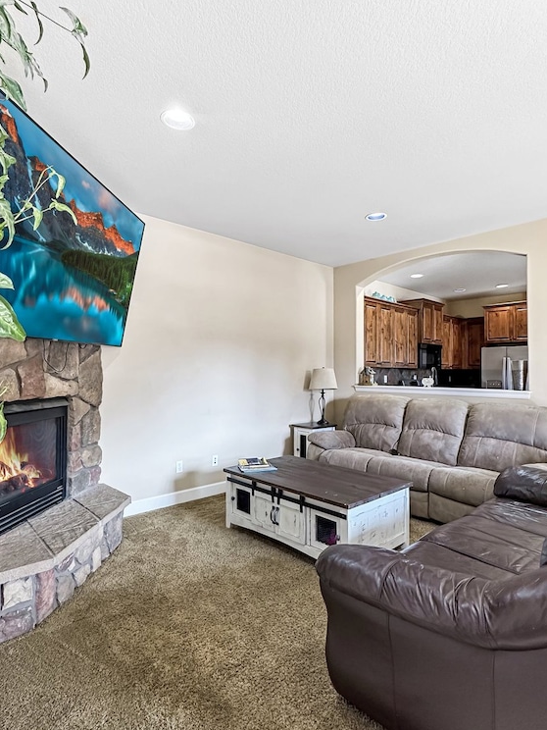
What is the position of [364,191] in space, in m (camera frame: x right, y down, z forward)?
(0.68, -1.30, 3.22)

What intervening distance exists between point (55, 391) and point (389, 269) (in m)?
3.73

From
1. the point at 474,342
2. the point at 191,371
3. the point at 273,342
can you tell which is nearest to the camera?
the point at 191,371

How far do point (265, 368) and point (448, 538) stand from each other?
2898mm

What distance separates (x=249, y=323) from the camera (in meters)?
4.52

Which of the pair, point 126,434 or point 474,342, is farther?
point 474,342

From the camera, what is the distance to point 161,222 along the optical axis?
381 cm

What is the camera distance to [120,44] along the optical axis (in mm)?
1821

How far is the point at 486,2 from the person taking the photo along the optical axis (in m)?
1.60

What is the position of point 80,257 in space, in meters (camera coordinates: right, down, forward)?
(-1.20, -0.67, 2.69)

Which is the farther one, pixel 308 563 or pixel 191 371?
pixel 191 371

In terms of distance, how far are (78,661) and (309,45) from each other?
9.14 feet

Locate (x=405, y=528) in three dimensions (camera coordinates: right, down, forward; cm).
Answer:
(91, 112, 288)

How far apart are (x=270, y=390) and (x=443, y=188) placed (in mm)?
2576

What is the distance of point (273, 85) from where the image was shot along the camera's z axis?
2.06 metres

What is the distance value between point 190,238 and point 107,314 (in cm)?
129

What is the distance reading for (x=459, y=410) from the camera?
3958 millimetres

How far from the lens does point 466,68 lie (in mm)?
1924

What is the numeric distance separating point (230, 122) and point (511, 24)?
4.38 feet

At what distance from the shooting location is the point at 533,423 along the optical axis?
3462 mm

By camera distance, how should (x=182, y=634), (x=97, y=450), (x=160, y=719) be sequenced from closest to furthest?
(x=160, y=719), (x=182, y=634), (x=97, y=450)

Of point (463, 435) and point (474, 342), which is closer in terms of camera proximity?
point (463, 435)

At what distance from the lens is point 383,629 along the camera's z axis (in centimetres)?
132
